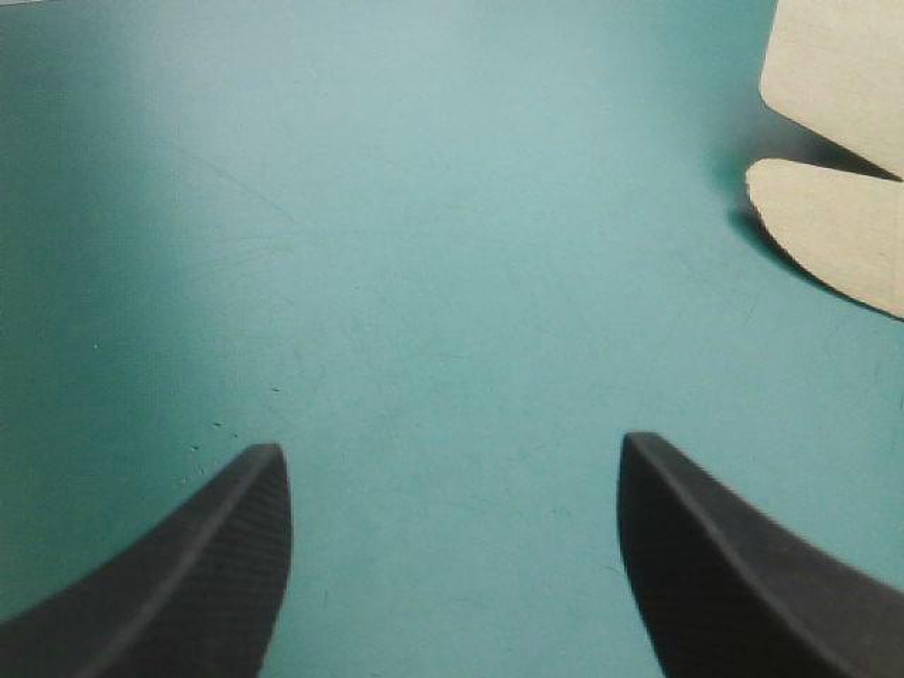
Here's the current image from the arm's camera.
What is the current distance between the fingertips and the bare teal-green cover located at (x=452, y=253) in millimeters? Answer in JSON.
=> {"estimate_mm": 276}
